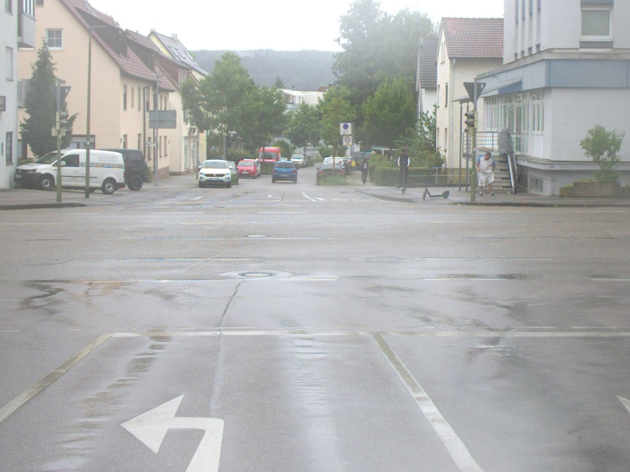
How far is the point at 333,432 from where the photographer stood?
360 inches

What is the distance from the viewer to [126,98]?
78.3m

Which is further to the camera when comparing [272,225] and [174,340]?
[272,225]

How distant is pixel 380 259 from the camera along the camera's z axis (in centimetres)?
2784

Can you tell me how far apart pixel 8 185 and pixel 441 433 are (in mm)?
47952

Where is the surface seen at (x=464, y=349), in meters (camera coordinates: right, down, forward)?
(1.47, 1.11, 13.99)

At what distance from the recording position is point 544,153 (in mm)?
54773

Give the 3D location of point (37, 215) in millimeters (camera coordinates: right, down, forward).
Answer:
(-7517, -546, 38515)

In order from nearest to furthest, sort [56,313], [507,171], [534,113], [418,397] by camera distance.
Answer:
[418,397] → [56,313] → [507,171] → [534,113]

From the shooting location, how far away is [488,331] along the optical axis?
15821 mm

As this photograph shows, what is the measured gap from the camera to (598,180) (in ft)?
152

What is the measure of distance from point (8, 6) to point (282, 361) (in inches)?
1744

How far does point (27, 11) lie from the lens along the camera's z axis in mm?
59622

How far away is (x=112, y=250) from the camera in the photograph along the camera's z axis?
29.5m

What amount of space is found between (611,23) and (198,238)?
22.9 m

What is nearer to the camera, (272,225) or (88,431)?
(88,431)

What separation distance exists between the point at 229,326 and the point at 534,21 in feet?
140

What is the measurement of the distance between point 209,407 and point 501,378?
286cm

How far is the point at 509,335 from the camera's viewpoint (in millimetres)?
15622

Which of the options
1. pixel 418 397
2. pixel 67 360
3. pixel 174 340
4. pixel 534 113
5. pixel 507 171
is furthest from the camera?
pixel 534 113

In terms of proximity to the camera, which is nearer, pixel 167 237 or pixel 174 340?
pixel 174 340

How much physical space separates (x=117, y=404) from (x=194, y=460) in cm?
243

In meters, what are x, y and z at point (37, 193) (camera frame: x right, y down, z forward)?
(-9.55, -1.45, 48.96)
